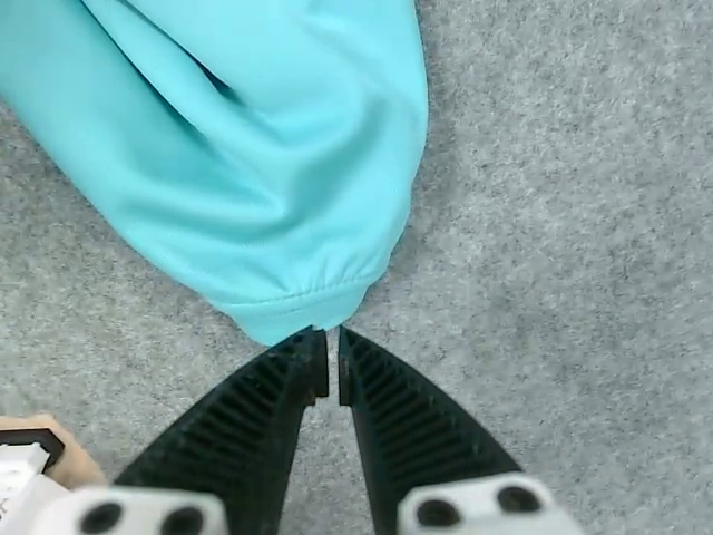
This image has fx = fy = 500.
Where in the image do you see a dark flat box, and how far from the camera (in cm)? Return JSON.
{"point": null, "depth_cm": null}
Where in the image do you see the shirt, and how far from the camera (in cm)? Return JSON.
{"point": [246, 146], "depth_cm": 19.4}
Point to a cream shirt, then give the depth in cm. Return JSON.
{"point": null, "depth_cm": null}
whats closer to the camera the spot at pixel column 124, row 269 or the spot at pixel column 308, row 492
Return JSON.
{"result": "spot at pixel column 124, row 269"}
